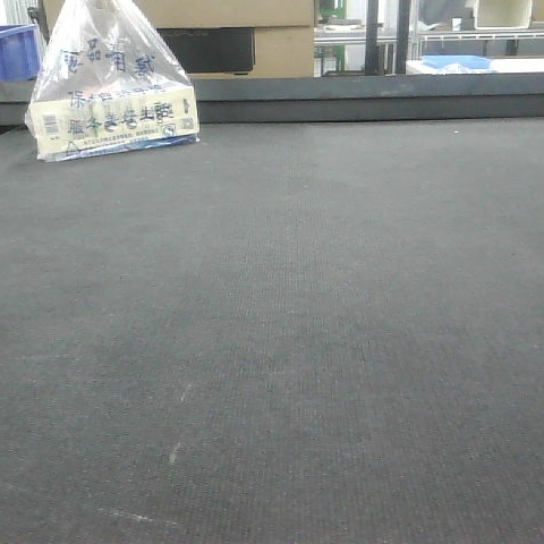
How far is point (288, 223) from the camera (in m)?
0.56
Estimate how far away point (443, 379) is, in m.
0.31
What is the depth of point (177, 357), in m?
0.34
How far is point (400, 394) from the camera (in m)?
0.30
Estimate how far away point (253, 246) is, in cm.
50.4
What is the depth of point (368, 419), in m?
0.28
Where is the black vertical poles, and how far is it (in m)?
(371, 58), 2.019 m
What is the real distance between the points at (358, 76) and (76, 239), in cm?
67.0
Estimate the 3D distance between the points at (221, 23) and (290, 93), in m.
0.17
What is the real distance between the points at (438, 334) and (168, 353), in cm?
17.1
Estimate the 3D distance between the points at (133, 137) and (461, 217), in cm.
52.3
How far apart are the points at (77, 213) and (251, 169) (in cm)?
24.2
